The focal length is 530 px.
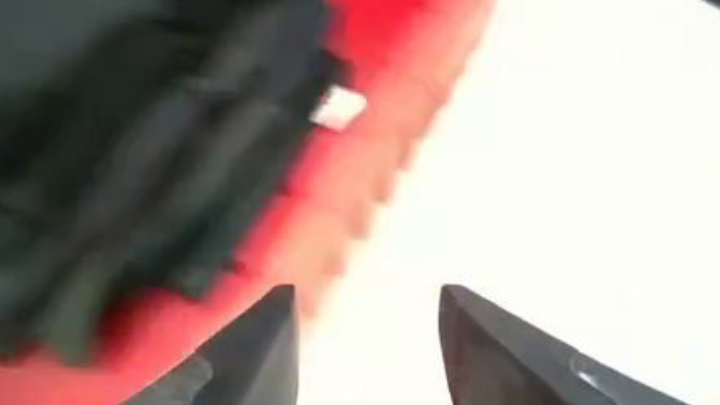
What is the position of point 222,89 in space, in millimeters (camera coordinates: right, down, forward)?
(-79, -65, 302)

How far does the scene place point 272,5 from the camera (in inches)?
12.88

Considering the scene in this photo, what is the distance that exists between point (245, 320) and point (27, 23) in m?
0.230

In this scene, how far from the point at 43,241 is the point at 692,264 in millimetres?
434

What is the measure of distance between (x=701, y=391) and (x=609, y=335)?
67 millimetres

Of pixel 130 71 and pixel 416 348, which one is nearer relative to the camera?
pixel 130 71

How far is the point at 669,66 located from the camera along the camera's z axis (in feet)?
1.586

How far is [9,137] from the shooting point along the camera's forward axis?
0.229 m

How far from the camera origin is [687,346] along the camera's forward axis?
0.384m

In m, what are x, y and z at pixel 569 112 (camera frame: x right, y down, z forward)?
(0.174, -0.075, 0.461)

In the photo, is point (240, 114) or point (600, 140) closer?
point (240, 114)

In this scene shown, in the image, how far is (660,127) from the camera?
45.8 cm

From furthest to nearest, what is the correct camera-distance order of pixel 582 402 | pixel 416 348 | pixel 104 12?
pixel 416 348, pixel 104 12, pixel 582 402

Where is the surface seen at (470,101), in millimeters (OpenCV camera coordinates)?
(92, -85, 462)

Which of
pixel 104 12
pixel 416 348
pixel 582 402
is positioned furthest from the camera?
pixel 416 348

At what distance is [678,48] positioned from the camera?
0.492m

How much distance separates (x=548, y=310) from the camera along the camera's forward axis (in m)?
0.391

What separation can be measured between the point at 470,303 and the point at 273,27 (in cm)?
27.4

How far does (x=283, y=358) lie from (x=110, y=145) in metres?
0.224

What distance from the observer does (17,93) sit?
22.7 centimetres

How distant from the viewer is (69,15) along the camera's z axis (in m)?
0.248

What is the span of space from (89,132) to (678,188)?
16.68 inches
